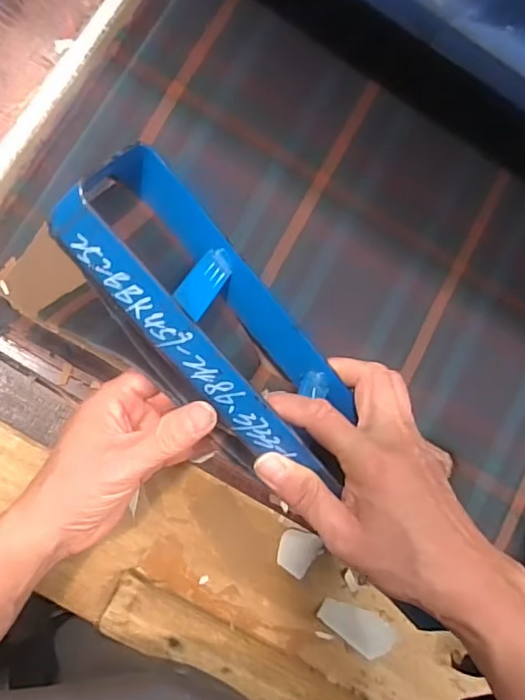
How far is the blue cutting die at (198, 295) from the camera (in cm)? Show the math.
Endpoints: (79, 183), (338, 492)
Physical size ≈ 24.3 cm
Size in pixels = √((338 − 79)² + (492 − 183)²) = 403 px
Focal length ≈ 550 px
Distance = focal length × physical size ÷ size in pixels = 550 × 24.3 ÷ 403 = 33.2 cm
